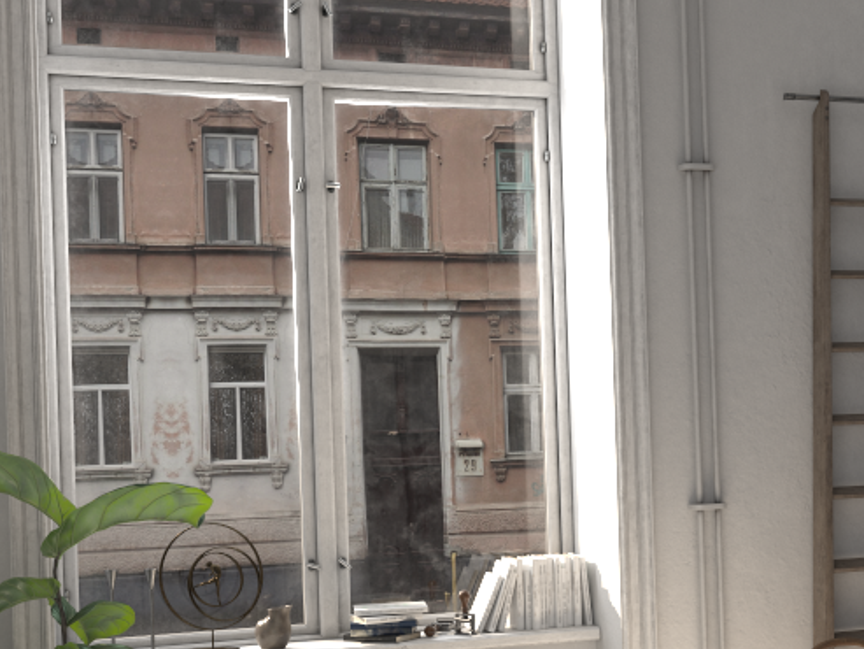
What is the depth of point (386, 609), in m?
5.27
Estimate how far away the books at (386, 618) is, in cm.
525.6
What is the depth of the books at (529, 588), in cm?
546.0
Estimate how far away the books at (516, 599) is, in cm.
547.1
